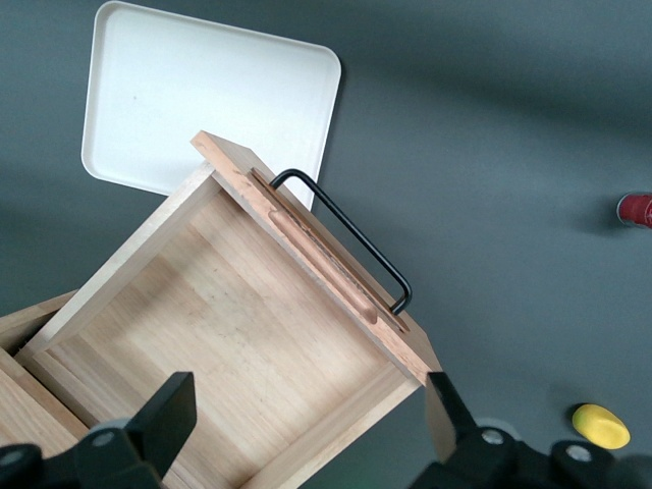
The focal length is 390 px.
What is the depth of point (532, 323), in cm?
61.7
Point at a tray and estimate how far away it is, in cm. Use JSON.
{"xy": [170, 75], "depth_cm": 59.7}
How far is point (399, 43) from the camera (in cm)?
56.0
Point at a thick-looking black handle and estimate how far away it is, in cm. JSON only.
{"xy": [292, 172], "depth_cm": 35.0}
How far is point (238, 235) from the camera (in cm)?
42.3
